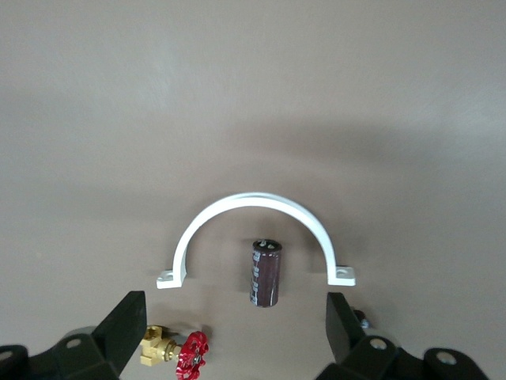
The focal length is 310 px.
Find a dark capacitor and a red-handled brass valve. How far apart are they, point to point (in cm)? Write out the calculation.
Dark capacitor: pixel (266, 271), depth ~ 29.8 cm
Red-handled brass valve: pixel (179, 351), depth ~ 31.0 cm
Difference across the image ~ 12.2 cm
Depth difference = 31.0 - 29.8 = 1.2 cm
Straight-line distance = sqrt(difference across the image**2 + depth difference**2) = sqrt(12.2**2 + 1.2**2) = 12.3 cm
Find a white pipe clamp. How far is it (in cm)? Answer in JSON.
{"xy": [253, 202], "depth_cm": 28.7}
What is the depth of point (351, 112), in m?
0.284
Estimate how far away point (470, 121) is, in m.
0.280
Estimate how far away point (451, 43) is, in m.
0.265
